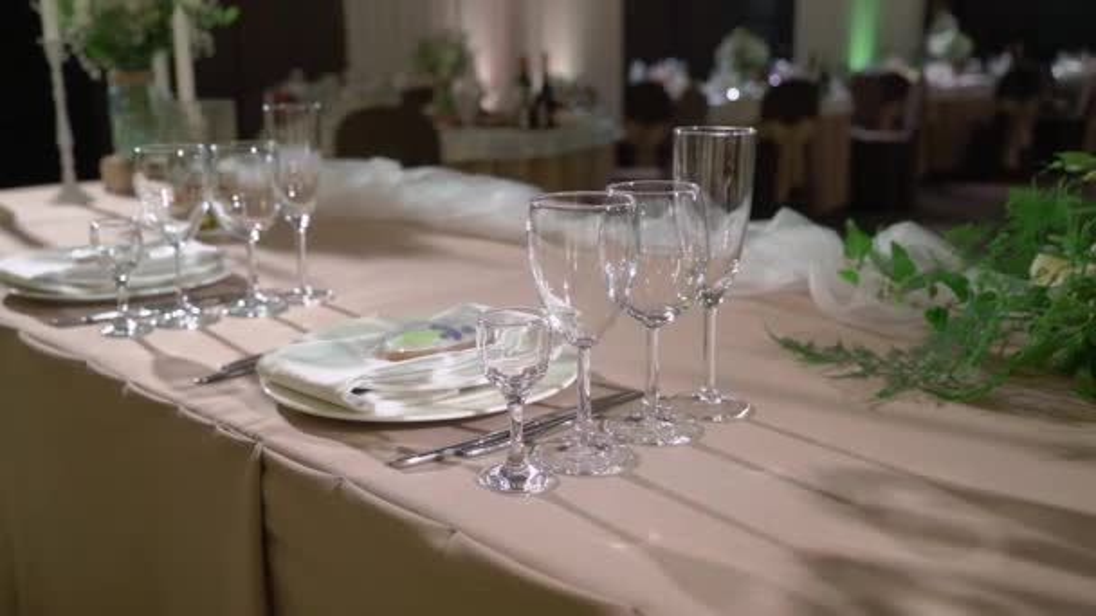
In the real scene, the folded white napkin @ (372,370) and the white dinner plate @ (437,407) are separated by 6 centimeters, point to point.
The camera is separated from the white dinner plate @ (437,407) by 116 centimeters.
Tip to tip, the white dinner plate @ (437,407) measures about 22 centimeters.
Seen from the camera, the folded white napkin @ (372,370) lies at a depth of 118 centimeters.
